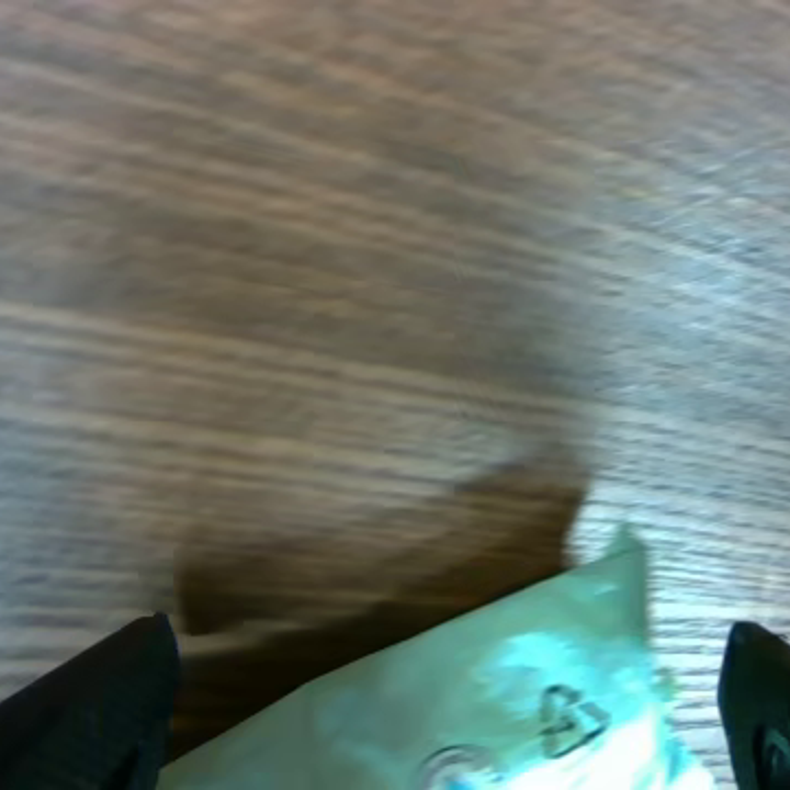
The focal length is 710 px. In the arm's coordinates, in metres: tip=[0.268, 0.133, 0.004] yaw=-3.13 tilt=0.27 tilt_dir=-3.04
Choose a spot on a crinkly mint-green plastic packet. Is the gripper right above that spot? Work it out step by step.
Crinkly mint-green plastic packet: at (510, 703)
Going straight down, the gripper lands at: (439, 636)
Offset right in the image ≈ 0.008 m
Offset up in the image ≈ -0.006 m
Image right, in the arm's axes = (cos(yaw), sin(yaw)) = (cos(-3.13), sin(-3.13)) = (-1.000, -0.012)
Image up, in the arm's axes = (-sin(yaw), cos(yaw)) = (0.012, -1.000)
Move = offset right × image right + offset up × image up = 0.008 × (-1.000, -0.012) + (-0.006) × (0.012, -1.000) = (-0.008, 0.006) m
Target = tip + move = (0.268, 0.133) + (-0.008, 0.006) = (0.260, 0.139) m
Length of the move = √((-0.008)² + 0.006²) = 0.010 m
Lined up (within 0.02 m)? 0.010 < 0.02, so yes
